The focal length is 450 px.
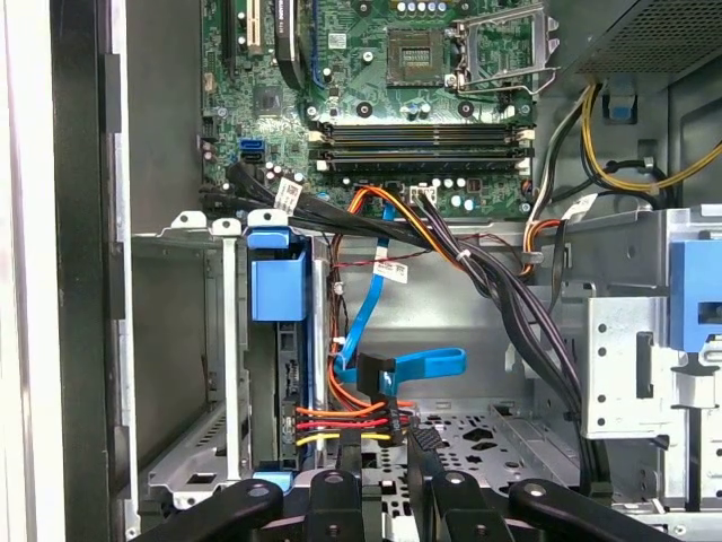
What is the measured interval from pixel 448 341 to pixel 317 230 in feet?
0.481

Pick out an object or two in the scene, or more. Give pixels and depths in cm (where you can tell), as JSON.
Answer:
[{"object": "black cable connector", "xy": [394, 425]}, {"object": "blue bracket", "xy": [278, 287], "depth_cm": 19.5}, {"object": "blue flat cable", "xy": [423, 365]}, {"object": "disk", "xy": [291, 374], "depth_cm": 20.1}]

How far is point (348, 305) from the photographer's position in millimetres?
350

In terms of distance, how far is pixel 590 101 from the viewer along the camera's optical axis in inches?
12.33

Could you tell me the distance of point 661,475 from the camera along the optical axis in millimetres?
195

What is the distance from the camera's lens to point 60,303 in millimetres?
178

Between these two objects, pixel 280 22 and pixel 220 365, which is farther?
pixel 220 365

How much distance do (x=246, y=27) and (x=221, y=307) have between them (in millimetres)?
210

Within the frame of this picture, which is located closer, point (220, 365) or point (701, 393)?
point (701, 393)

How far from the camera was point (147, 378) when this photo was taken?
0.775 feet

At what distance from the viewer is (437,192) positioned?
1.092 feet

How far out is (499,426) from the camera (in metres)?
0.317

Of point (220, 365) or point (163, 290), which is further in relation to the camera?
point (220, 365)

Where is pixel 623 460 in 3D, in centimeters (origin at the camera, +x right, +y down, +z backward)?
(13.2, 9.1, -22.1)

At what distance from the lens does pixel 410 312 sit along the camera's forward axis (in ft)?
1.164

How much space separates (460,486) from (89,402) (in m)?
0.150

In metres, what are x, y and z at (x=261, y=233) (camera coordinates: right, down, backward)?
(-0.041, -0.019, -0.188)

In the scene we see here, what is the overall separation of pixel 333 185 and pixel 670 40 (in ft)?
0.739
